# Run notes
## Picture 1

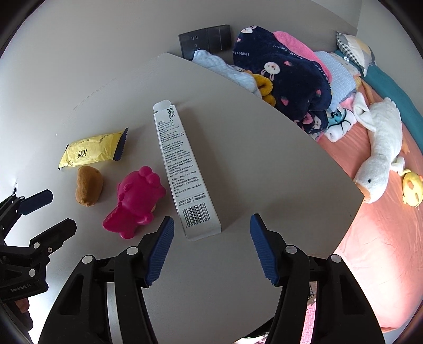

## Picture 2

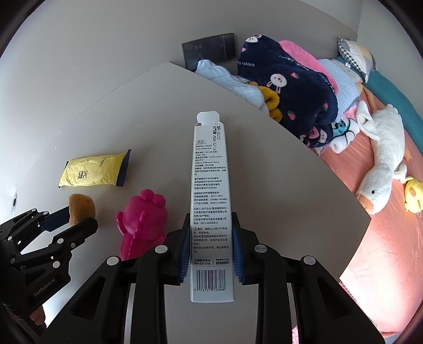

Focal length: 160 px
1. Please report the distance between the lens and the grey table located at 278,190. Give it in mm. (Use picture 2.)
150 millimetres
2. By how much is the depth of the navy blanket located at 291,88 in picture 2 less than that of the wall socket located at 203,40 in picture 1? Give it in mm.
45 millimetres
